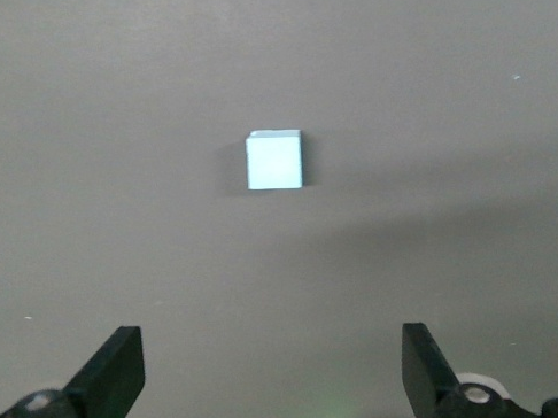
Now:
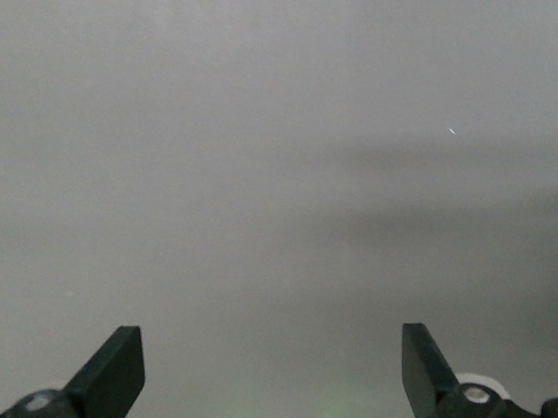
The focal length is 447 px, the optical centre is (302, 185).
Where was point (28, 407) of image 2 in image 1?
on the gripper
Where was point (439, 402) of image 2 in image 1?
on the gripper
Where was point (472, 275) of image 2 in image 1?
[555, 218]
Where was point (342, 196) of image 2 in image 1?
[415, 158]
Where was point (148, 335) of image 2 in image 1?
[238, 333]
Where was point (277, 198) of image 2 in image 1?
[351, 170]
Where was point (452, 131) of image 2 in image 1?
[515, 75]
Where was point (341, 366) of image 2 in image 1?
[436, 335]
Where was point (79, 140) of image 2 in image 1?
[151, 143]
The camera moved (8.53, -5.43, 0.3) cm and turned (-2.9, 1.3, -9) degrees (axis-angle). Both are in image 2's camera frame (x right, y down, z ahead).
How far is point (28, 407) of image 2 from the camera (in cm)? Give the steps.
Match in image 1: it moves with the camera, so can't triangulate
Depth by eye ≈ 10.3 cm
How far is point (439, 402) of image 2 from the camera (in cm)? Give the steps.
Match in image 1: it moves with the camera, so can't triangulate
Depth by eye ≈ 11.2 cm
